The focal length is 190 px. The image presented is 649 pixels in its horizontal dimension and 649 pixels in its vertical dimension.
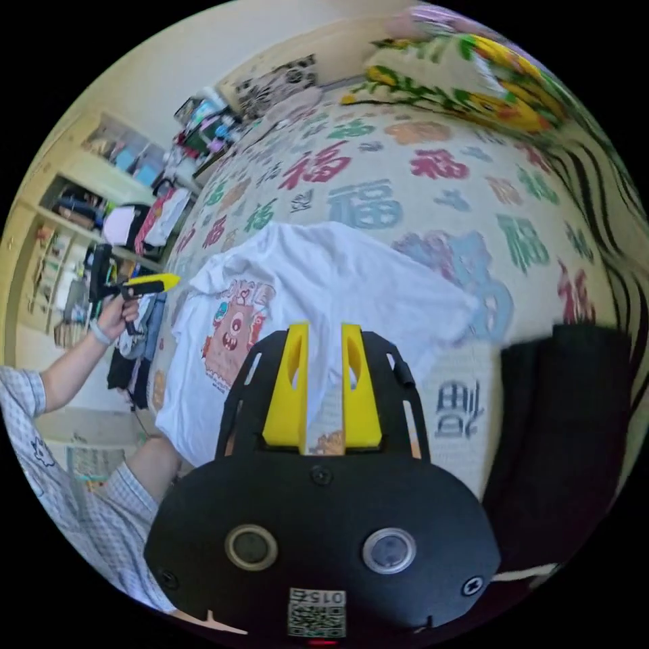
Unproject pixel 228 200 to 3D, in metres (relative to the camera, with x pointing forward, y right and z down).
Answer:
(0.550, -0.356, -0.471)

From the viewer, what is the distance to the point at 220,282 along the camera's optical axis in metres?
0.41

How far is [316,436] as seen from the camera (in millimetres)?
237

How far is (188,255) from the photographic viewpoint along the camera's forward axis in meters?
0.57

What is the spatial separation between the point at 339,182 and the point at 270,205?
0.580 feet

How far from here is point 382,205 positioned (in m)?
0.27

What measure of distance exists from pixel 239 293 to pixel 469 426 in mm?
439

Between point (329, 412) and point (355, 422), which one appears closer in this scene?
point (355, 422)

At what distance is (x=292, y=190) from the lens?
380 mm

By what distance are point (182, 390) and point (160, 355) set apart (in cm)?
24.2

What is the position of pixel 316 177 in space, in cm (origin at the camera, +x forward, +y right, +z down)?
(36.0, -2.3, -35.2)

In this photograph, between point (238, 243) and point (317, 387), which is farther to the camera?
point (238, 243)

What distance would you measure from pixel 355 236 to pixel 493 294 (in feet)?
0.71

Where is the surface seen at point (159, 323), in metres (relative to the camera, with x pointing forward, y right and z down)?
(0.560, -0.635, -0.022)

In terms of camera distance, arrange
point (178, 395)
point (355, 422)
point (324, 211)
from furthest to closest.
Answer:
point (178, 395) > point (324, 211) > point (355, 422)

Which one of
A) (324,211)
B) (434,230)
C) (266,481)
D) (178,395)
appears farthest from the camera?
(178,395)

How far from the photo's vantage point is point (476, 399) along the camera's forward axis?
0.17 m

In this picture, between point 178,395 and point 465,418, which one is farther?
point 178,395

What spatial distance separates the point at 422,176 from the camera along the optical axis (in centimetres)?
25.5

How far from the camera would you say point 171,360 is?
18.37 inches

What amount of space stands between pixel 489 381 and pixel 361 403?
0.21 m

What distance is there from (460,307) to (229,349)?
384mm

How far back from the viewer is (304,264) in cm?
30.6
